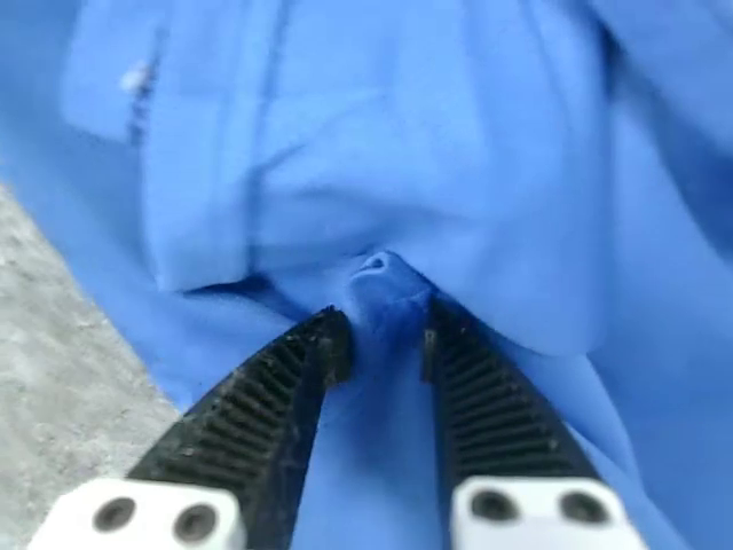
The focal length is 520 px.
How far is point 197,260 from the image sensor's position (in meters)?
0.098

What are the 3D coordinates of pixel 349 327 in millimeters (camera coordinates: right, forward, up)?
(-3, 129, -15)

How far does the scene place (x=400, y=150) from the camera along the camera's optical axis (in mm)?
85

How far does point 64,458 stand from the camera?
0.161 metres

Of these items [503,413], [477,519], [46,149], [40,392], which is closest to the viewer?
[477,519]

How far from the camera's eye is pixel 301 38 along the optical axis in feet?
0.279

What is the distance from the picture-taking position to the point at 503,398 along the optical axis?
99mm

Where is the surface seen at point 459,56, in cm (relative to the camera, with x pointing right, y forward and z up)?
(1.6, 8.4, 3.4)

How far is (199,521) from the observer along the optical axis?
76mm

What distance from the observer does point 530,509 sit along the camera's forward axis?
0.074m

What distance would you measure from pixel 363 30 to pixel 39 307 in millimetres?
113

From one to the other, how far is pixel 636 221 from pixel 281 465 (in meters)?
0.087

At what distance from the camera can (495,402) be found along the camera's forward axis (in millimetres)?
98

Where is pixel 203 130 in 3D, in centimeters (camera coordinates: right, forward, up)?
(-2.6, 8.6, 2.2)

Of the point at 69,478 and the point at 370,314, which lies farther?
the point at 69,478

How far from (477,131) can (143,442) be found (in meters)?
0.133

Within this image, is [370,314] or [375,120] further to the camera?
[370,314]

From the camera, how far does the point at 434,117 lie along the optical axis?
0.085 meters

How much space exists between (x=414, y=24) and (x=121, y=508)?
87mm

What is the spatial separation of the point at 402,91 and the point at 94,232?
0.083m

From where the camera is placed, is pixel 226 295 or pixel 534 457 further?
pixel 226 295

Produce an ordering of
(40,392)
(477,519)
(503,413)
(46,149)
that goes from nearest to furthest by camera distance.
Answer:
1. (477,519)
2. (503,413)
3. (46,149)
4. (40,392)

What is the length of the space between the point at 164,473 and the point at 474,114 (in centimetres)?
7.7
